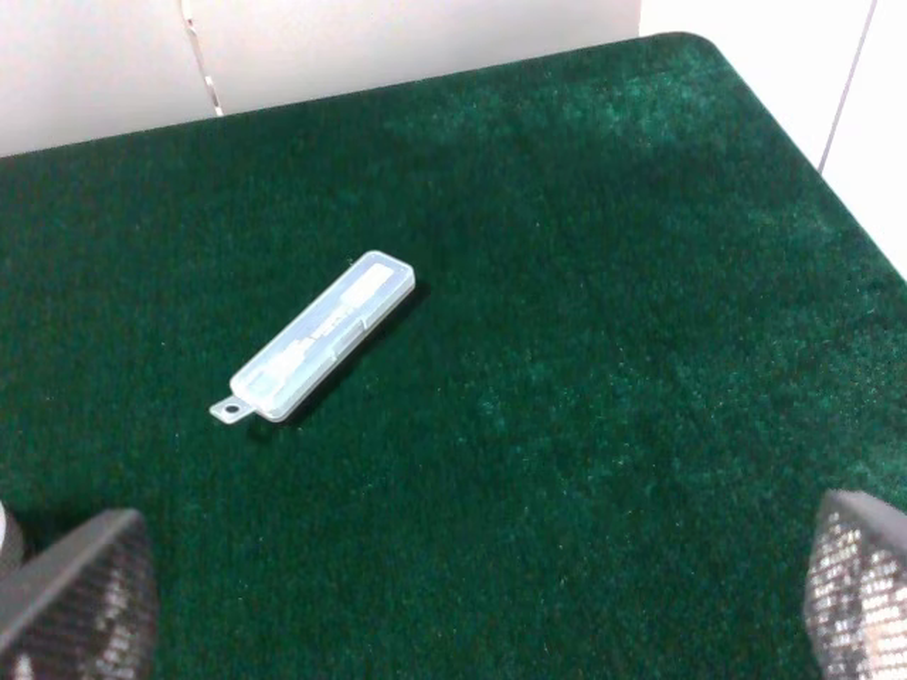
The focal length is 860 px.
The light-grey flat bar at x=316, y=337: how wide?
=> 3.9 centimeters.
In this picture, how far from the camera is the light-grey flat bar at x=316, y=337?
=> 48.6 centimeters.
